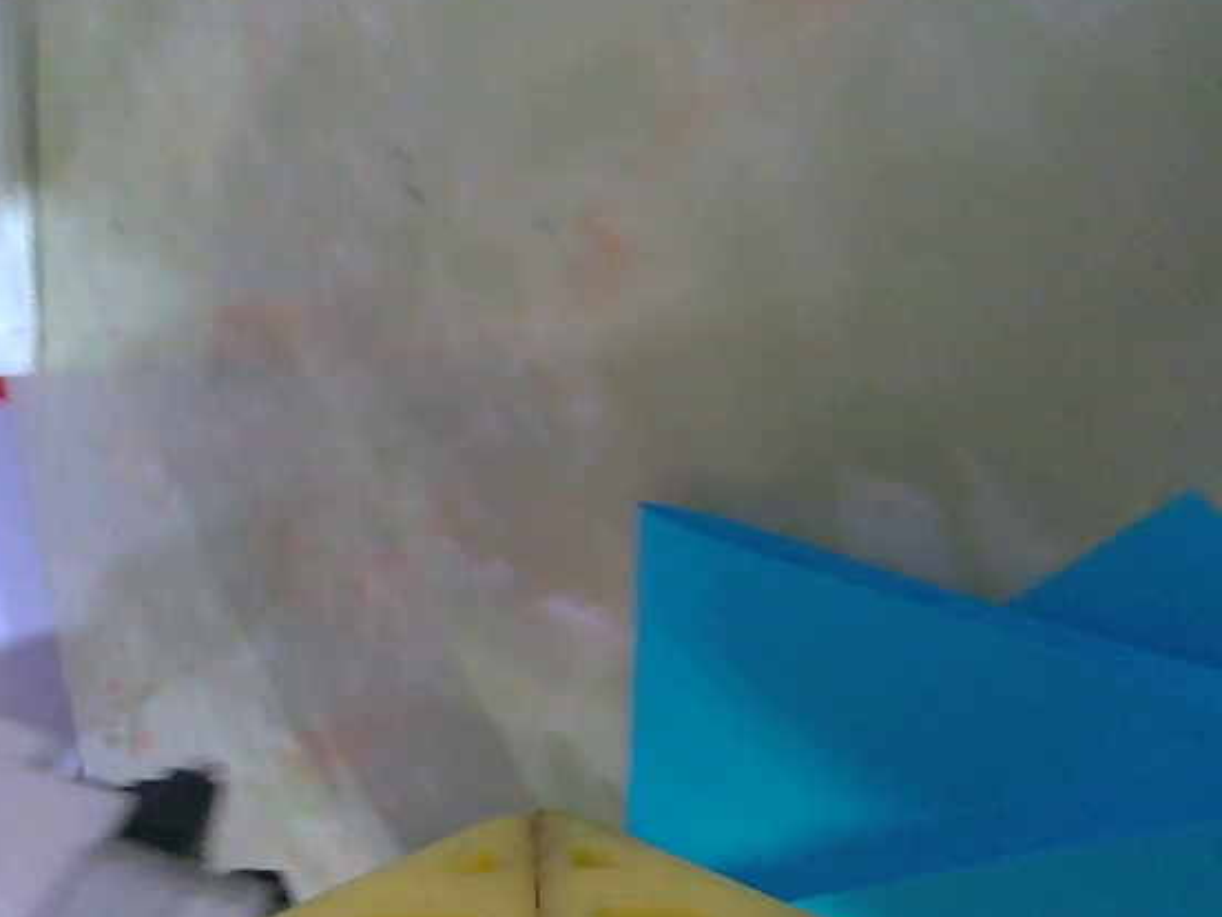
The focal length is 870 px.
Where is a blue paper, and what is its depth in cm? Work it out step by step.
Location: (851, 727)
Endpoints: (635, 672), (1154, 830)
Size in pixels = √((1154 − 635)² + (830 − 672)²) = 543 px
Physical size ≈ 6.7 cm
Depth = focal length × physical size / size in pixels = 870 × 6.7 / 543 = 10.7 cm
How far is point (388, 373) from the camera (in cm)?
17.7
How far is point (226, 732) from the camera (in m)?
0.31
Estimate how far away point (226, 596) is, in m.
0.28
